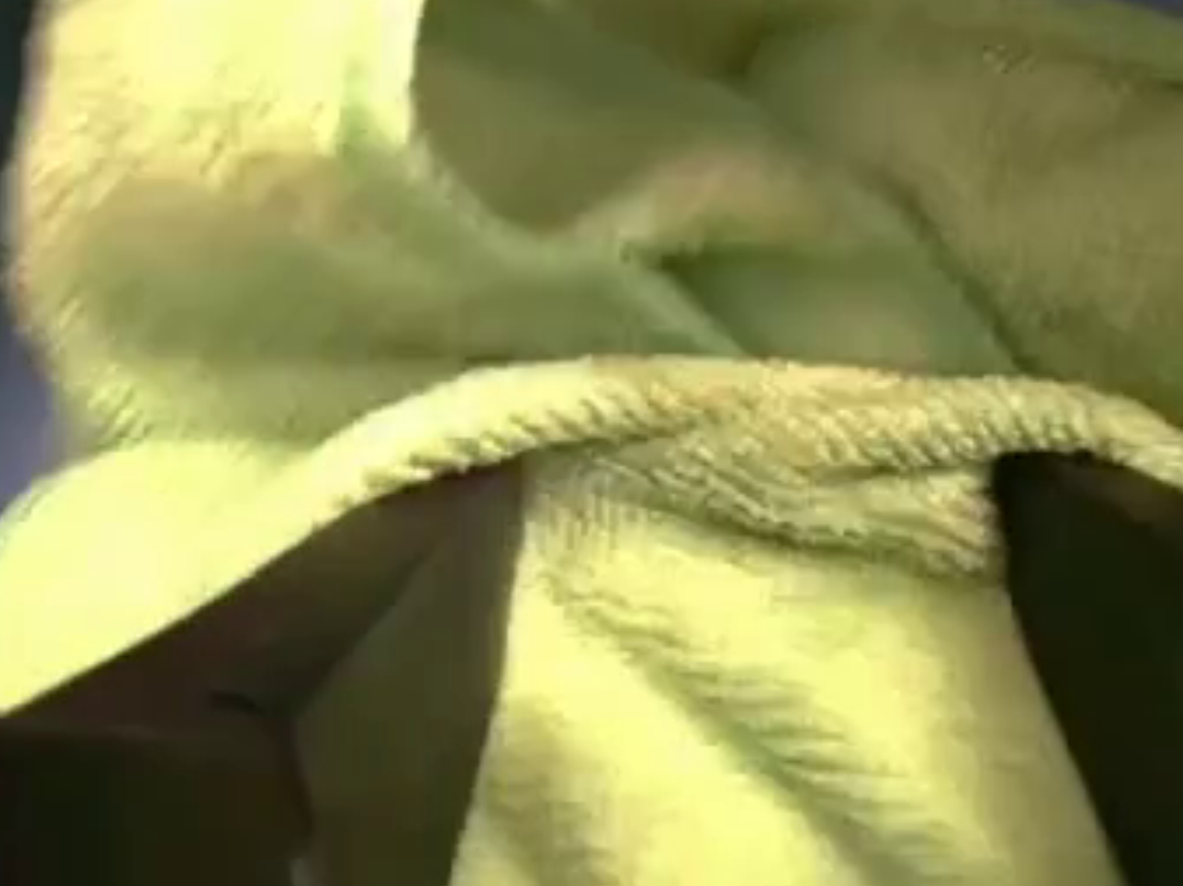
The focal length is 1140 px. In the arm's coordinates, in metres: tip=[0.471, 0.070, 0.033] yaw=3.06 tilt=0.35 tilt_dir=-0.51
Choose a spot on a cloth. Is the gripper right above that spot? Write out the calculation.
Cloth: at (551, 159)
Going straight down, the gripper lands at: (779, 475)
Offset right in the image: about -0.018 m
Offset up in the image: about 0.031 m
Image right, in the arm's axes = (cos(yaw), sin(yaw)) = (cos(3.06), sin(3.06)) = (-0.997, 0.082)
Image up, in the arm's axes = (-sin(yaw), cos(yaw)) = (-0.082, -0.997)
Move = offset right * image right + offset up * image up = -0.018 * (-0.997, 0.082) + 0.031 * (-0.082, -0.997) = (0.015, -0.032) m
Goal = tip + move = (0.471, 0.070) + (0.015, -0.032) = (0.486, 0.038) m
Distance to move = sqrt(0.015^2 + (-0.032)^2) = 0.035 m
Lined up (within 0.02 m)? 0.035 >= 0.02, so no
